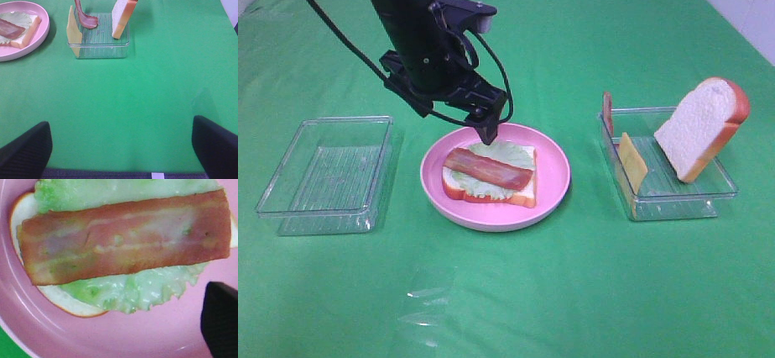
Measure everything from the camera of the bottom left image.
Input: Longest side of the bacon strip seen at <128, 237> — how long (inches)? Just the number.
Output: 4.9
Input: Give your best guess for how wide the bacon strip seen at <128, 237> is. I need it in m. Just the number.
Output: 0.041
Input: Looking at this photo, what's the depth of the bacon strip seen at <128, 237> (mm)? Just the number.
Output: 180
